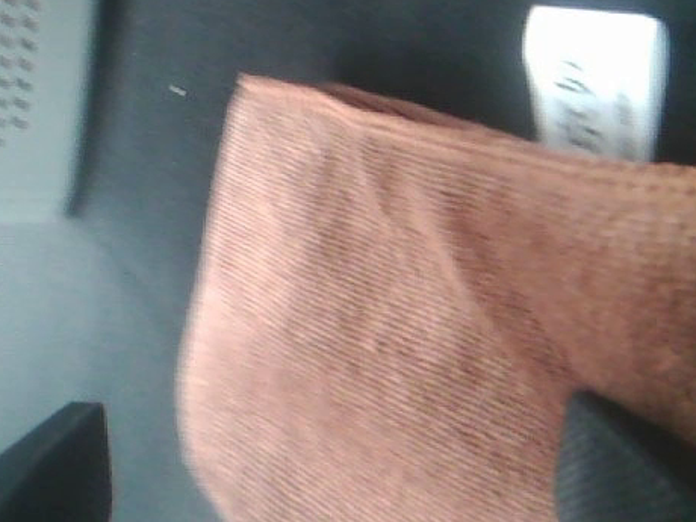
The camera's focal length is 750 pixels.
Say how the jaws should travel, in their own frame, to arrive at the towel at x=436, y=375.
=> 2.0 centimeters to the right, 0.0 centimeters up and 2.4 centimeters forward to reach the towel at x=436, y=375.
